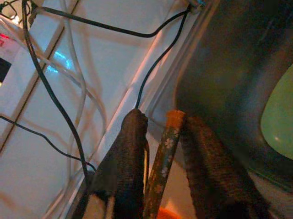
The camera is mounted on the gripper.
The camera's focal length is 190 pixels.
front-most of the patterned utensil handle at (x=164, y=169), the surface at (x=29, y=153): the patterned utensil handle at (x=164, y=169)
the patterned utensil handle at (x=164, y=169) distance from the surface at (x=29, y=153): 359 mm
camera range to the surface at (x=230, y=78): 321 mm
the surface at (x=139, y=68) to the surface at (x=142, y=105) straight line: 79 mm
